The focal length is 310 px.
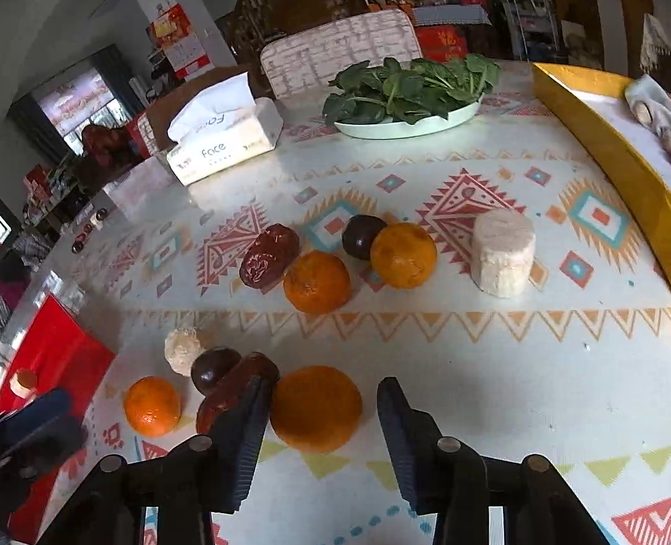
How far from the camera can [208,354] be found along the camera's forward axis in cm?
14.3

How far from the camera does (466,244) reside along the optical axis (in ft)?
0.548

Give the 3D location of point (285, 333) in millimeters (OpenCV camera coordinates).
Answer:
(-27, 33, 167)

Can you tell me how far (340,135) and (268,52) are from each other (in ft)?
1.987

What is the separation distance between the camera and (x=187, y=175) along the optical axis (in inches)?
14.46

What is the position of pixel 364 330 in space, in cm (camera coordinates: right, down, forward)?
(1.5, 2.8, 15.2)

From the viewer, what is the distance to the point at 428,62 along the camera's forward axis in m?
0.247

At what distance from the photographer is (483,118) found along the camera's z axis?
0.863ft

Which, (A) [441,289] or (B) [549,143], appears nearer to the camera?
(A) [441,289]

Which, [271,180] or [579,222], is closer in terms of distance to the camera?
[579,222]

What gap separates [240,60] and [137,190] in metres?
2.849

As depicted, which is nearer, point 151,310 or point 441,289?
point 441,289

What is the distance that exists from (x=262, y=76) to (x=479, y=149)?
0.767 m

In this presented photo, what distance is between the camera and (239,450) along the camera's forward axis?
0.237 ft

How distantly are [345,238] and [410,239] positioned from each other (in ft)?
0.145

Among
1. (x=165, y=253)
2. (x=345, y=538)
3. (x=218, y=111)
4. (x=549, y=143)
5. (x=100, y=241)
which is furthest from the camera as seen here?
(x=100, y=241)

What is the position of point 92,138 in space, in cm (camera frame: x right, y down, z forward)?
(-271.6, -162.8, 249.3)

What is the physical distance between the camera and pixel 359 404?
0.380 ft

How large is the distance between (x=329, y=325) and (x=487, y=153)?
0.191 meters

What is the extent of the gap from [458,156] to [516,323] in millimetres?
156

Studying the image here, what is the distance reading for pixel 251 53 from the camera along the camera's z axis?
2.731 meters

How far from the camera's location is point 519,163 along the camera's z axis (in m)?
0.201

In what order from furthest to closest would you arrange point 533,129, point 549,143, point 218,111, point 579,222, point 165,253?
point 218,111, point 165,253, point 533,129, point 549,143, point 579,222
